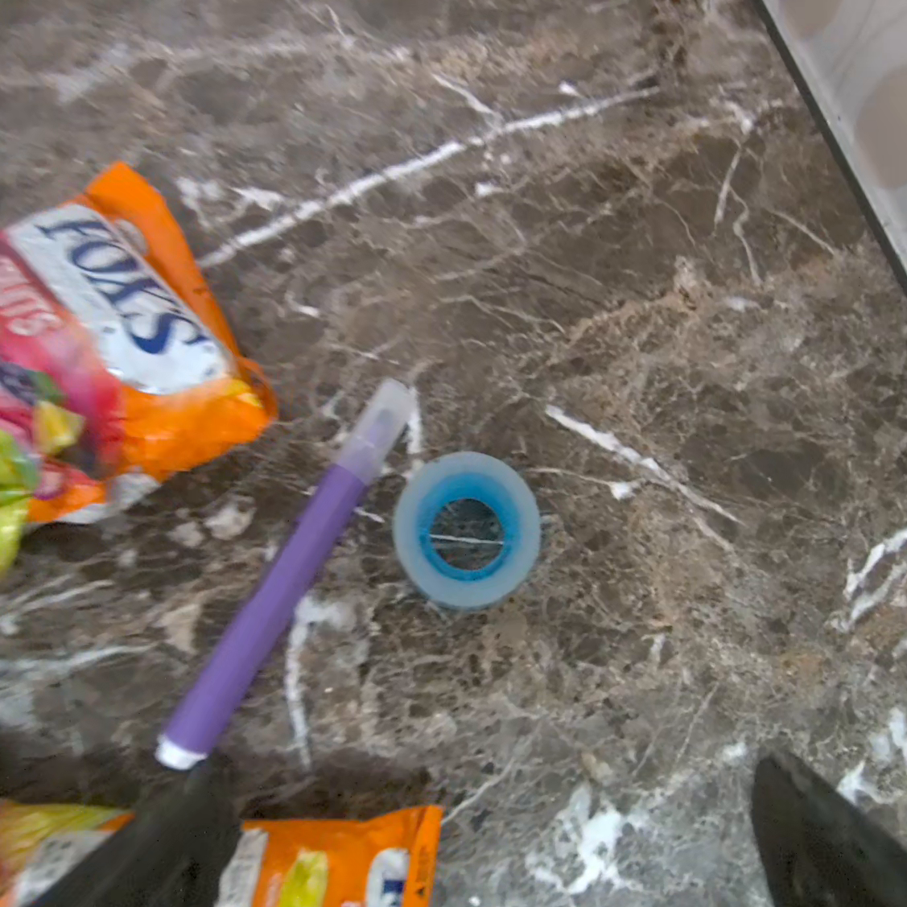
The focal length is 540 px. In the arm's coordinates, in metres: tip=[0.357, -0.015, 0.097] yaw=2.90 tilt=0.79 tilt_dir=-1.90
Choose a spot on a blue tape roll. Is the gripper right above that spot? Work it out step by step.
Blue tape roll: at (467, 529)
Going straight down, the gripper lands at: (470, 733)
Error right in the image ≈ -0.003 m
Error up in the image ≈ 0.064 m
Image right, in the arm's axes = (cos(yaw), sin(yaw)) = (cos(2.90), sin(2.90)) = (-0.971, 0.239)
Image up, in the arm's axes = (-sin(yaw), cos(yaw)) = (-0.239, -0.971)
Move = error right × image right + error up × image up = -0.003 × (-0.971, 0.239) + 0.064 × (-0.239, -0.971) = (-0.012, -0.063) m
New position = tip + move = (0.357, -0.015) + (-0.012, -0.063) = (0.345, -0.078) m
Length of the move = √((-0.012)² + (-0.063)²) = 0.064 m
Lined up (within 0.02 m)? 0.064 ≥ 0.02, so no
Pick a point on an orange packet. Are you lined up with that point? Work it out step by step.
Orange packet: at (324, 886)
Going straight down, the gripper lands at: (470, 733)
Error right in the image ≈ -0.039 m
Error up in the image ≈ -0.033 m
Image right, in the arm's axes = (cos(yaw), sin(yaw)) = (cos(2.90), sin(2.90)) = (-0.971, 0.239)
Image up, in the arm's axes = (-sin(yaw), cos(yaw)) = (-0.239, -0.971)
Move = error right × image right + error up × image up = -0.039 × (-0.971, 0.239) + (-0.033) × (-0.239, -0.971) = (0.046, 0.023) m
New position = tip + move = (0.357, -0.015) + (0.046, 0.023) = (0.403, 0.008) m
Length of the move = √(0.046² + 0.023²) = 0.051 m
Lined up (within 0.02 m)? 0.051 ≥ 0.02, so no
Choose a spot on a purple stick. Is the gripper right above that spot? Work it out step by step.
Purple stick: at (284, 578)
Going straight down, the gripper lands at: (470, 733)
Error right in the image ≈ -0.062 m
Error up in the image ≈ 0.044 m
Image right, in the arm's axes = (cos(yaw), sin(yaw)) = (cos(2.90), sin(2.90)) = (-0.971, 0.239)
Image up, in the arm's axes = (-sin(yaw), cos(yaw)) = (-0.239, -0.971)
Move = error right × image right + error up × image up = -0.062 × (-0.971, 0.239) + 0.044 × (-0.239, -0.971) = (0.050, -0.058) m
New position = tip + move = (0.357, -0.015) + (0.050, -0.058) = (0.407, -0.073) m
Length of the move = √(0.050² + (-0.058)²) = 0.077 m
Lined up (within 0.02 m)? 0.077 ≥ 0.02, so no
